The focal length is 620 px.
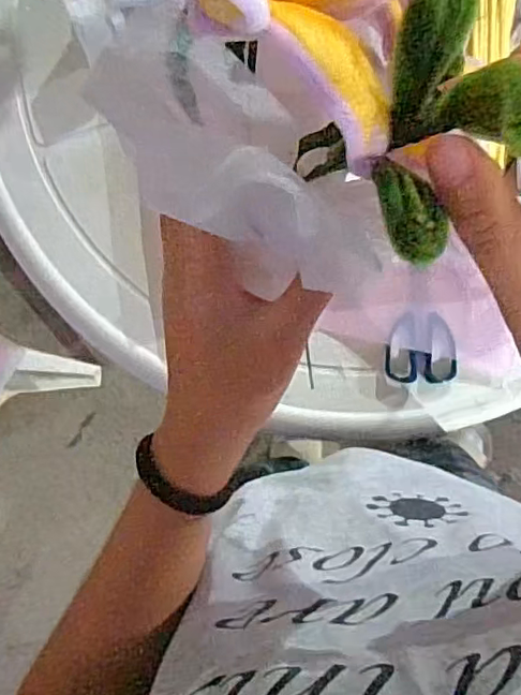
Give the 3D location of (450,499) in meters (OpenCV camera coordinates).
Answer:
(0.135, 0.107, 0.429)

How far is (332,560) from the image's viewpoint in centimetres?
34.9

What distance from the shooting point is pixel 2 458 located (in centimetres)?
134.8

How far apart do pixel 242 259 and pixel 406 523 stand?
212mm

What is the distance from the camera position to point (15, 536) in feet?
4.596

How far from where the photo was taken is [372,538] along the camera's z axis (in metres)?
0.370

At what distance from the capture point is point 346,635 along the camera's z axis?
0.268 meters

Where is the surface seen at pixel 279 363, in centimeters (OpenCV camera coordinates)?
(1.0, 0.8, 28.8)

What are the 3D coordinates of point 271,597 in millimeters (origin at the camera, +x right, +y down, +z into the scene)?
(7, 125, 308)

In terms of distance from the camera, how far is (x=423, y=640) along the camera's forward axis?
0.256 metres

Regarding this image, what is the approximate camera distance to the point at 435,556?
0.335 meters

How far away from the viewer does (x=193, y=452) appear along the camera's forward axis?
0.292 metres

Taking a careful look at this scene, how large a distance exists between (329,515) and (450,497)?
94 millimetres

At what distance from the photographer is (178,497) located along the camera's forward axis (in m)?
0.293
